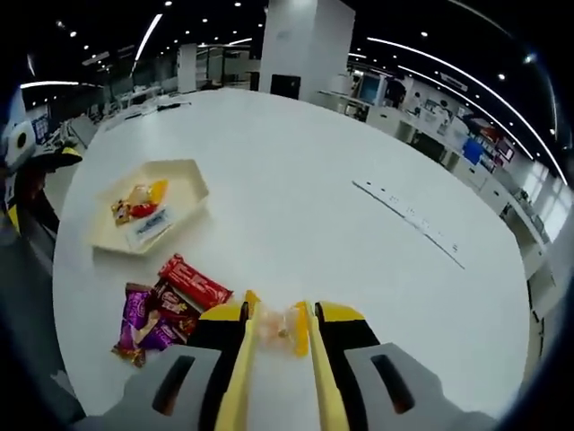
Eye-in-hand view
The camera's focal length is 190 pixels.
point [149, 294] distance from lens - 148 millimeters
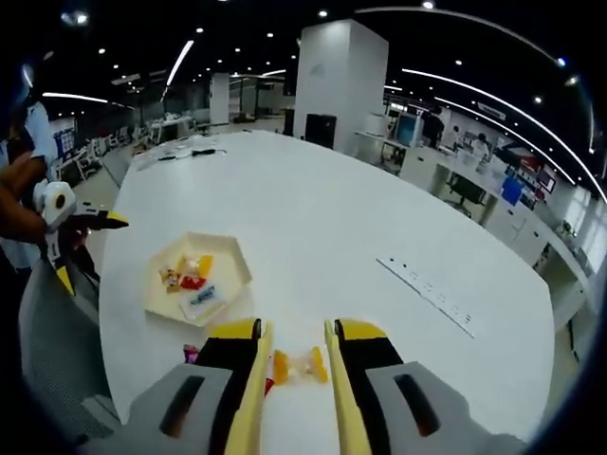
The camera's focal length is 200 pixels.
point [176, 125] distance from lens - 3965 millimeters
